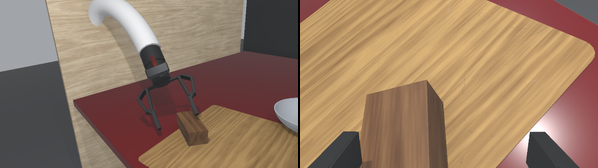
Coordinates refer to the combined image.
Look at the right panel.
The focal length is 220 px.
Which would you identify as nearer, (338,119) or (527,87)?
(527,87)

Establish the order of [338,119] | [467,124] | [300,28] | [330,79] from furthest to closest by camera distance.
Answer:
[300,28]
[330,79]
[338,119]
[467,124]

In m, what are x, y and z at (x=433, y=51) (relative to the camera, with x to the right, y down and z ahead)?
(-0.016, -0.034, 0.225)

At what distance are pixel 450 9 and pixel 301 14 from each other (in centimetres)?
27.1

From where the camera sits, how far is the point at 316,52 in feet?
0.946

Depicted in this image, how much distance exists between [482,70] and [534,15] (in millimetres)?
77

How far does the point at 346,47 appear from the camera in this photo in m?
0.274

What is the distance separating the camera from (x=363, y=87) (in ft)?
0.749

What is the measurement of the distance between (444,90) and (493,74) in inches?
1.79

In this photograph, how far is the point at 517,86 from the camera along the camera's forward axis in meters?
0.177

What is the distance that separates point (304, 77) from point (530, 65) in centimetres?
26.0

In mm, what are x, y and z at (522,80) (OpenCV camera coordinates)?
(60, -3, 178)

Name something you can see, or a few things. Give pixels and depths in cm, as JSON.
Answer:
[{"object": "block", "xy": [403, 137], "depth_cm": 14.0}]

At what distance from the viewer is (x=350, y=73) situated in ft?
0.807

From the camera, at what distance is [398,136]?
14.2 centimetres

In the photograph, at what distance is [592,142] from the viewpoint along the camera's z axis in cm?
14.2

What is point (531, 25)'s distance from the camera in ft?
0.670

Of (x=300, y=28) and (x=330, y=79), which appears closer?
(x=330, y=79)
